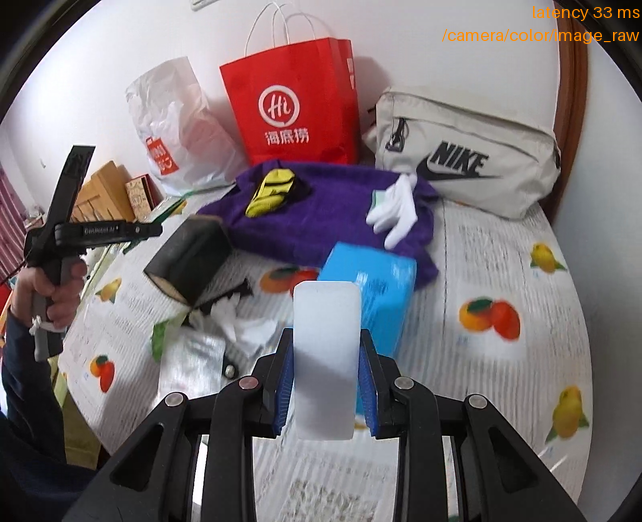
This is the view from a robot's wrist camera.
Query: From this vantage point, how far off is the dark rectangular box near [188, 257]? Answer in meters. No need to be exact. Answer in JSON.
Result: {"answer_m": 0.28}
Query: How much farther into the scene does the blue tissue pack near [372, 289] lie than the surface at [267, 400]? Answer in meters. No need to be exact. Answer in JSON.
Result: {"answer_m": 0.14}
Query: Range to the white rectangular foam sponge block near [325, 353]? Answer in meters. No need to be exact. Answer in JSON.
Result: {"answer_m": 0.11}
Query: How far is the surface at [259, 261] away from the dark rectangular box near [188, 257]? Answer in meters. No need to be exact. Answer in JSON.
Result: {"answer_m": 0.10}
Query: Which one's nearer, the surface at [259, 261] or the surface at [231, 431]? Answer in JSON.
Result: {"answer": "surface at [231, 431]"}
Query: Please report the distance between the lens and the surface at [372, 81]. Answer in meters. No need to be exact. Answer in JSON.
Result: {"answer_m": 0.40}
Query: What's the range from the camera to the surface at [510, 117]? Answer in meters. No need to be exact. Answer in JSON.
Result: {"answer_m": 0.26}
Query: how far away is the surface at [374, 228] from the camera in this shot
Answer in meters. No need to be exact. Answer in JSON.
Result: {"answer_m": 0.33}
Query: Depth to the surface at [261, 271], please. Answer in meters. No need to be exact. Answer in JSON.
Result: {"answer_m": 0.33}
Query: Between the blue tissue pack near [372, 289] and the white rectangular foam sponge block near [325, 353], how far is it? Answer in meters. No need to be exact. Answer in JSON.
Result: {"answer_m": 0.12}
